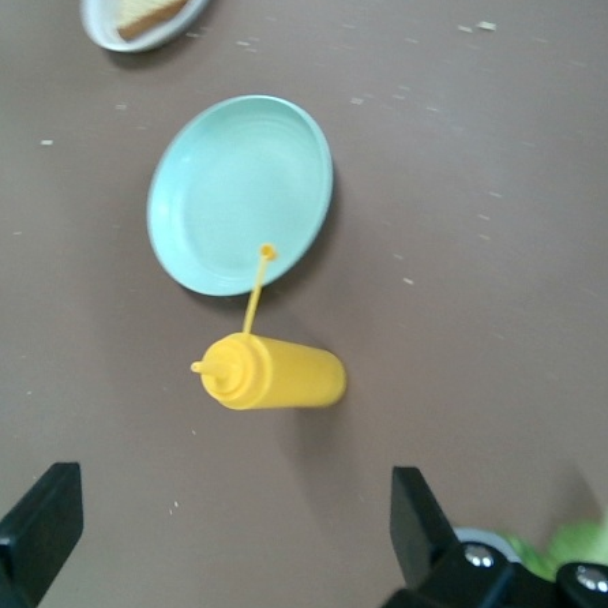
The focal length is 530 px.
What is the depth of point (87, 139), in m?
0.65
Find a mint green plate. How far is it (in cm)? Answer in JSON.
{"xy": [243, 177], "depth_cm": 52.4}
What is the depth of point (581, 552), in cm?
33.2
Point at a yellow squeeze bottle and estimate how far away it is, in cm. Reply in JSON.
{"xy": [250, 371], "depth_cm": 31.2}
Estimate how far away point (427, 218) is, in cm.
43.7
